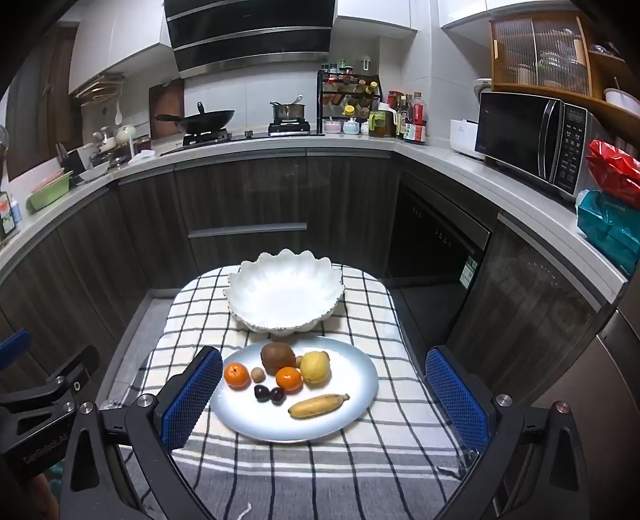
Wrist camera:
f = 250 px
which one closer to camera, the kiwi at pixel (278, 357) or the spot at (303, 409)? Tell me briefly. the spot at (303, 409)
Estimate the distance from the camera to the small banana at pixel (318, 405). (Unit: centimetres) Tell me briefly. Looks like 36.9 cm.
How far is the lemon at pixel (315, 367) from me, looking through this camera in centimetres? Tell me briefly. About 40.7 cm from the camera.
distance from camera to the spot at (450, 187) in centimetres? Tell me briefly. Somewhere near 61.2 cm.
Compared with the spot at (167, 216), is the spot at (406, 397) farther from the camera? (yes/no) no
